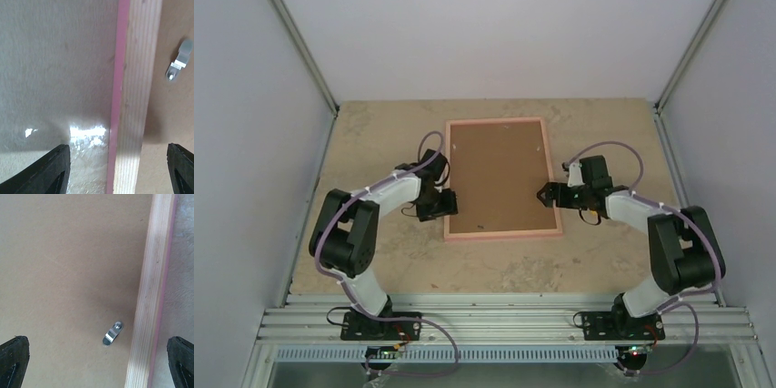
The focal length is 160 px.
how much do i slide the jaws over and up or down so they're lined up on the small metal clip at column 179, row 60
[mm] No need to be exact.
38 millimetres right and 50 millimetres up
how much further does the gripper need to advance to be level with the small metal clip at column 179, row 60
[mm] No need to be exact.
27 millimetres
